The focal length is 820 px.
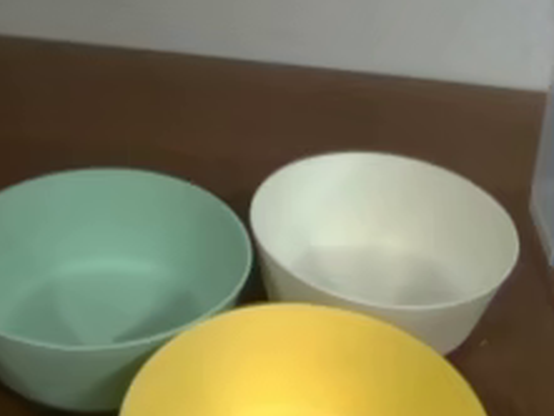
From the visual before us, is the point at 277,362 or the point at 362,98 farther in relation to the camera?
the point at 362,98

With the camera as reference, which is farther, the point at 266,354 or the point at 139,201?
the point at 139,201

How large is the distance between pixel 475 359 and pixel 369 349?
80 mm

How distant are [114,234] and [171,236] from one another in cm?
2.7

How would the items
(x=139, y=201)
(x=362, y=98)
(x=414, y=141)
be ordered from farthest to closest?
(x=362, y=98) > (x=414, y=141) > (x=139, y=201)

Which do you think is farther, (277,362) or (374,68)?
(374,68)

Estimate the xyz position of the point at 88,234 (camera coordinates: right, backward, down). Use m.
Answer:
(-0.086, -0.380, 0.012)

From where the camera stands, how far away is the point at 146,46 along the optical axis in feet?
2.037

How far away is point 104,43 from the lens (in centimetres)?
62.4

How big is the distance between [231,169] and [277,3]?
17.3cm

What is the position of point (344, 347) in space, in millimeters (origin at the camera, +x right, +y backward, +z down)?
(25, -302, 51)

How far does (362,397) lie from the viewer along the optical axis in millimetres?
304

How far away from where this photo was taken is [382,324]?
0.966 feet

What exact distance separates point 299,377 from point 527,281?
0.157 metres

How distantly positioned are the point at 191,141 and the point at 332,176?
0.450ft

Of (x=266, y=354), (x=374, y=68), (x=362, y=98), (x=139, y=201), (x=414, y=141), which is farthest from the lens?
(x=374, y=68)

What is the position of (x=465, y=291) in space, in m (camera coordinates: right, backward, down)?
(0.088, -0.375, 0.039)

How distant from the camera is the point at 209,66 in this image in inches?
23.87

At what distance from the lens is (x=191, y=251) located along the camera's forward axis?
0.374 metres

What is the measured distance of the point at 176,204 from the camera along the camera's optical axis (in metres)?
0.375

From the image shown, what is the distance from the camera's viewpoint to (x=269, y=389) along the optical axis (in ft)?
1.015

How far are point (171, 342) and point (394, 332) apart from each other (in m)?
0.079

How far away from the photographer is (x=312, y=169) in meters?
0.392
